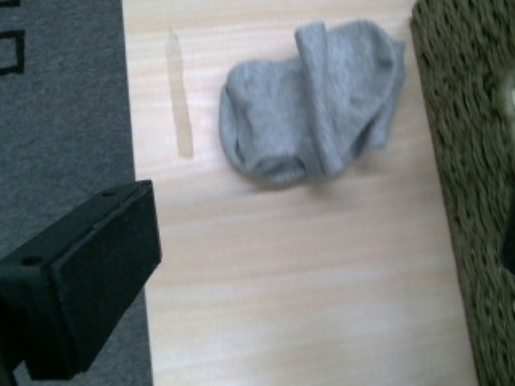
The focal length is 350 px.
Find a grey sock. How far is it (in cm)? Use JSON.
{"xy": [309, 105], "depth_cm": 19.6}
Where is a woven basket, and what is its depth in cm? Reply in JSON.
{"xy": [480, 37], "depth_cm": 16.8}
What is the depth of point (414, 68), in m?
0.236
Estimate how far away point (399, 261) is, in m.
0.214
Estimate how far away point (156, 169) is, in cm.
21.5
